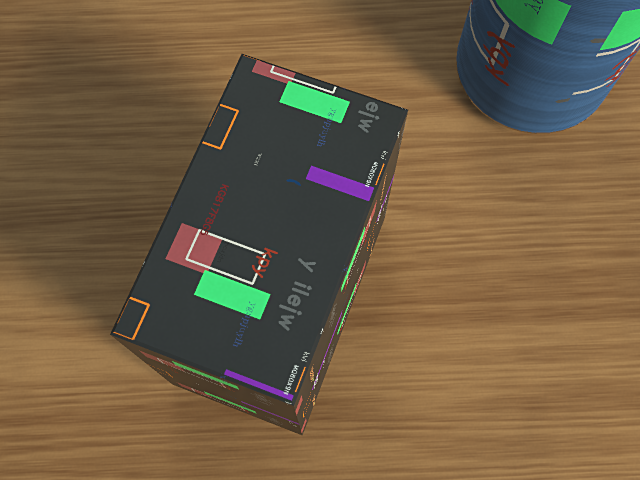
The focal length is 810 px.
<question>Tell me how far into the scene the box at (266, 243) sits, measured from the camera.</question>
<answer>Approx. 18.0cm</answer>
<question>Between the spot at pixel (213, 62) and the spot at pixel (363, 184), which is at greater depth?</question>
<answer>The spot at pixel (213, 62)</answer>
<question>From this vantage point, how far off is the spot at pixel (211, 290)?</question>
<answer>Approx. 17.7cm</answer>
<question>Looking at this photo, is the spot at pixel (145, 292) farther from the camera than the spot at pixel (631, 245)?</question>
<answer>No</answer>
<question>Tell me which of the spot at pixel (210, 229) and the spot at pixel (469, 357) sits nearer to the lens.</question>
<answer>The spot at pixel (210, 229)</answer>
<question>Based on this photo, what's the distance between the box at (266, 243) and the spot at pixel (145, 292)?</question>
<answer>Approx. 2.9cm</answer>
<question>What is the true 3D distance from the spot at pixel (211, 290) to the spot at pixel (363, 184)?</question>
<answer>Approx. 4.2cm</answer>
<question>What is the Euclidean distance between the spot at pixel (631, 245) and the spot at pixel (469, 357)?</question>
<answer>Approx. 6.6cm</answer>
